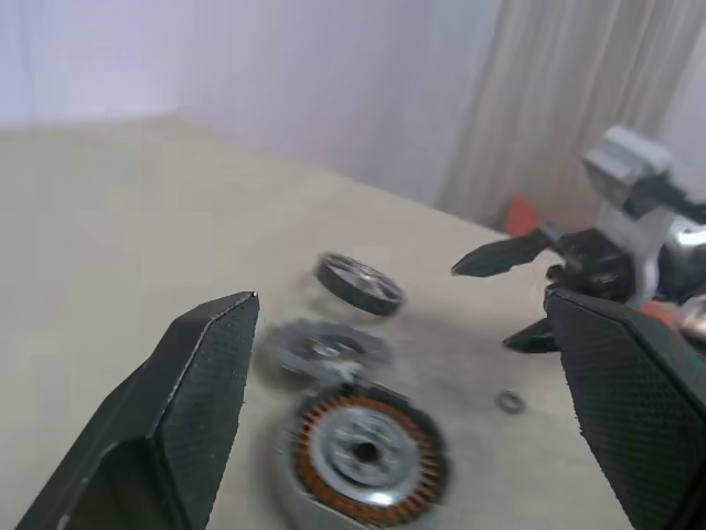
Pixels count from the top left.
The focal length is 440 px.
Prompt: Tell me how far into the scene point (231, 32) sits, measured from the camera. Answer in centimeters.
Response: around 76.4cm

Prompt: Is point (381, 341) or point (596, 84) the nearer one?
Response: point (381, 341)

Prompt: What distance is point (594, 383) from the camera at (centimeters)?
Response: around 8.0cm

Prompt: Find the distance between point (611, 138) and the camera. Answer in centimeters.
Response: around 24.9cm

Prompt: What's the range from the camera to point (684, 390) (centimeters)?
Response: around 6.0cm

Prompt: What is the distance between point (611, 138) and point (231, 32), measured point to point (centimeters)?
Response: around 71.9cm

Prompt: How far off is point (594, 383) from point (684, 390) (centimeters)?
Response: around 2.0cm

